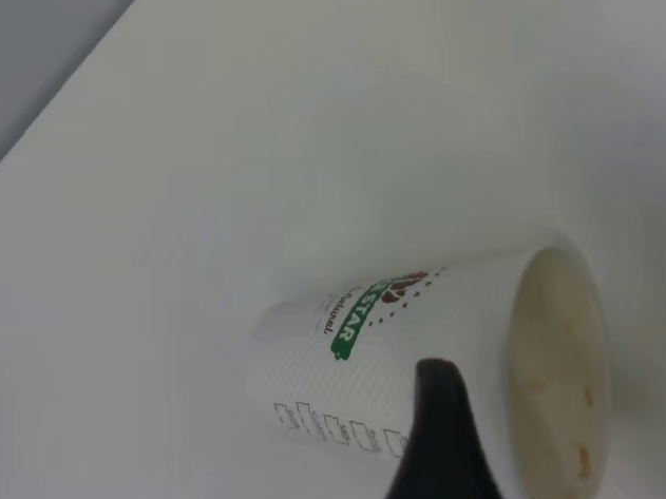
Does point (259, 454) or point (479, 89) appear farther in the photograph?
point (259, 454)

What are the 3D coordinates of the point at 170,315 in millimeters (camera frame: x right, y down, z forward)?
(-97, 40, 389)

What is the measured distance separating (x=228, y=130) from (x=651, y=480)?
270 mm

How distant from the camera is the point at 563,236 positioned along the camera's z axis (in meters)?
0.274

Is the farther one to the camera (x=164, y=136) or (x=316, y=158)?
(x=164, y=136)

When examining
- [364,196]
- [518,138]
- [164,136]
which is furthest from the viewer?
[164,136]

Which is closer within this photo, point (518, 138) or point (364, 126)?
point (518, 138)

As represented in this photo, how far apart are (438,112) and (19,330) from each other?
0.331 metres

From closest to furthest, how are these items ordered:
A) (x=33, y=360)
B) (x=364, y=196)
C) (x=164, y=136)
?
(x=364, y=196), (x=164, y=136), (x=33, y=360)

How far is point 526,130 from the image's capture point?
11.20 inches

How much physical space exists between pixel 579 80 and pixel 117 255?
0.938ft

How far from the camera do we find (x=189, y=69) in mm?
384

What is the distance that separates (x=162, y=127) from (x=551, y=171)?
23.1 centimetres

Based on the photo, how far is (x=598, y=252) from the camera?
0.267 m

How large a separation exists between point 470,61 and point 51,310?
31.7cm

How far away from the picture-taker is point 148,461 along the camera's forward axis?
0.396 meters

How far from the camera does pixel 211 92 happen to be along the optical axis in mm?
375

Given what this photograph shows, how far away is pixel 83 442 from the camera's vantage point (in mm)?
425

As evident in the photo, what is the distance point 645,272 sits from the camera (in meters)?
0.263

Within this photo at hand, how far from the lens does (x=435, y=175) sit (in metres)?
0.305

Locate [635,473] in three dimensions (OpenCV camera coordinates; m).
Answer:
(0.123, 0.091, 0.262)

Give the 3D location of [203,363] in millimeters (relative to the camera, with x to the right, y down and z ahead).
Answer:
(-76, 67, 377)

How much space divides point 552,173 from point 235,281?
0.591 feet
